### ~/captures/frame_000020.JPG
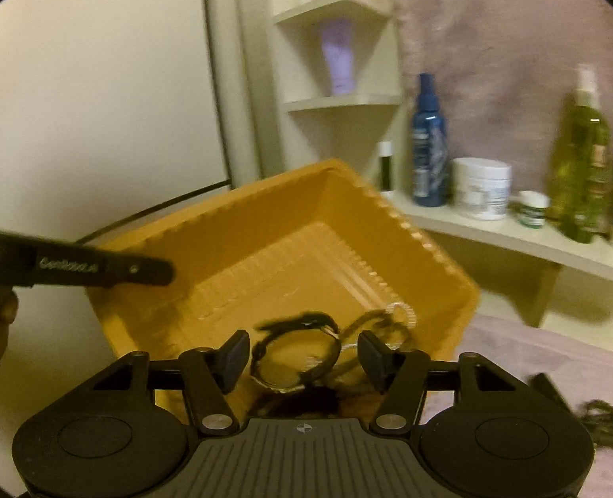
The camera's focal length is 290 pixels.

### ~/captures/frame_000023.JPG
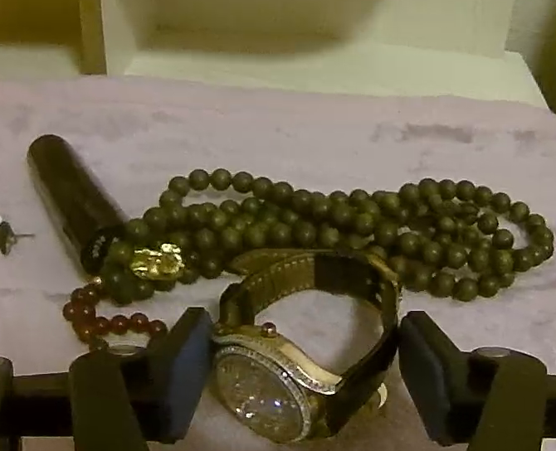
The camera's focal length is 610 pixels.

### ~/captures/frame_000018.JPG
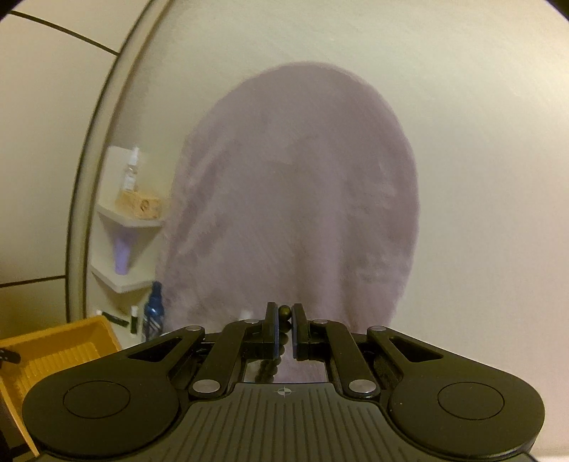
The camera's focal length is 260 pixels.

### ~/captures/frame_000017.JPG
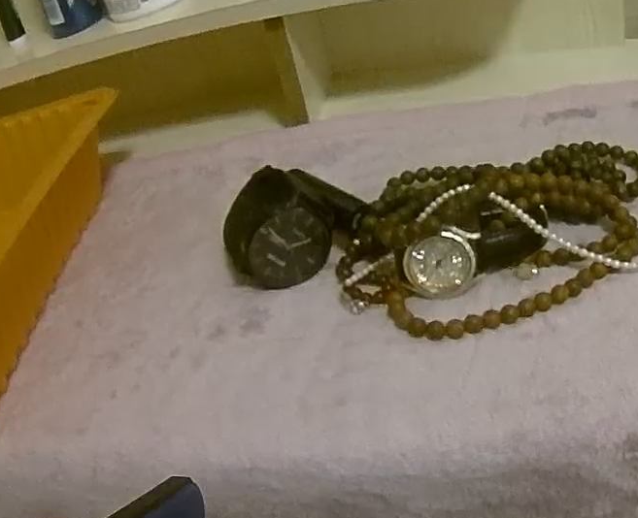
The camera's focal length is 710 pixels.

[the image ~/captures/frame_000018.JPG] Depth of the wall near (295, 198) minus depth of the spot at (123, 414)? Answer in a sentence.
Along the viewing axis, the wall near (295, 198) lies beyond the spot at (123, 414) by 341 mm.
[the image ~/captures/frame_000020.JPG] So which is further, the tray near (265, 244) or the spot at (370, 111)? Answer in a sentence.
Out of the tray near (265, 244) and the spot at (370, 111), the one further from the camera is the spot at (370, 111).
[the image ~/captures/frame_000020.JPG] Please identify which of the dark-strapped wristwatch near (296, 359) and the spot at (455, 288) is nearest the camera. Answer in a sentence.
Of the dark-strapped wristwatch near (296, 359) and the spot at (455, 288), the shallower in depth is the dark-strapped wristwatch near (296, 359).
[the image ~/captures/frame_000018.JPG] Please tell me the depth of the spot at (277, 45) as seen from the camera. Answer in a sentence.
The spot at (277, 45) has a depth from the camera of 401 mm.
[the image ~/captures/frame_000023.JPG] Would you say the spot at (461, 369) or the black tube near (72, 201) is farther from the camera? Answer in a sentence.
Seen from the camera, of the spot at (461, 369) and the black tube near (72, 201) the further one is the black tube near (72, 201).
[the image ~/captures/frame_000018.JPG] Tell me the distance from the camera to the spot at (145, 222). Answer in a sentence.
The z-distance from the camera to the spot at (145, 222) is 444 mm.
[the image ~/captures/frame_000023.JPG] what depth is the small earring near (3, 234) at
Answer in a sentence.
The estimated depth of the small earring near (3, 234) from the camera is 207 mm.
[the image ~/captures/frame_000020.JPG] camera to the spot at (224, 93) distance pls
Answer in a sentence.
The distance between the lens and the spot at (224, 93) is 482 mm.
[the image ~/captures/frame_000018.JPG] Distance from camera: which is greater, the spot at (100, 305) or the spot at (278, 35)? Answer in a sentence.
Comparing how far the spot at (100, 305) and the spot at (278, 35) are from the camera, the farther is the spot at (100, 305).
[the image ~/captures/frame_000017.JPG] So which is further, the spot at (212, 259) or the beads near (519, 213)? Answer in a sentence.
From the camera's viewpoint, the farther of the spot at (212, 259) and the beads near (519, 213) is the spot at (212, 259).
